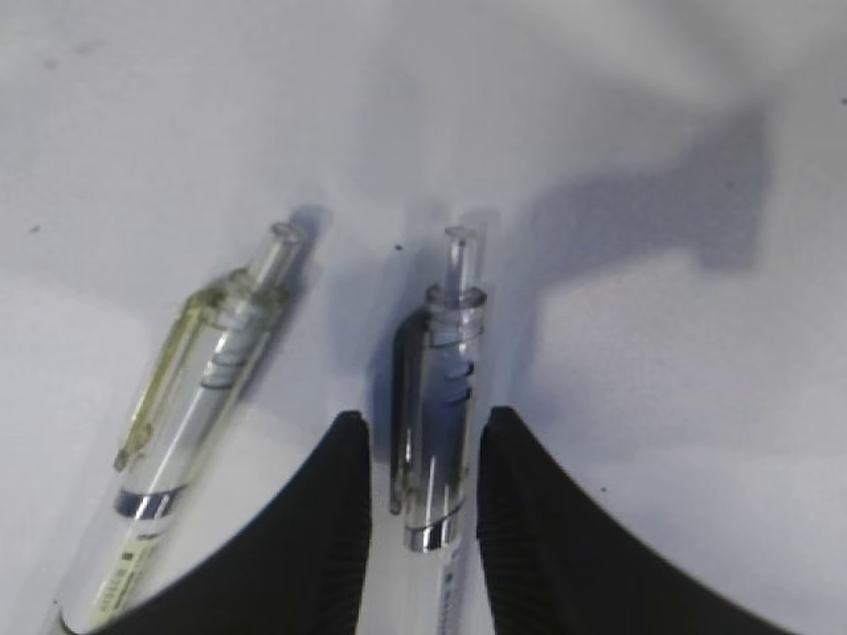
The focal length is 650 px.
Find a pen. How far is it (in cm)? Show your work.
Pixel: (216, 343)
Endpoints: (136, 409), (207, 447)
Apparent size = √((207 − 136)² + (447 − 409)²) = 81 px
True size ≈ 1.5 cm
Depth = focal length × true size ÷ apparent size = 650 × 1.5 ÷ 81 = 12.0 cm
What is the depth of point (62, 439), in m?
0.128
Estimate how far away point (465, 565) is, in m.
0.137
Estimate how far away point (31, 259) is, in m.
0.115
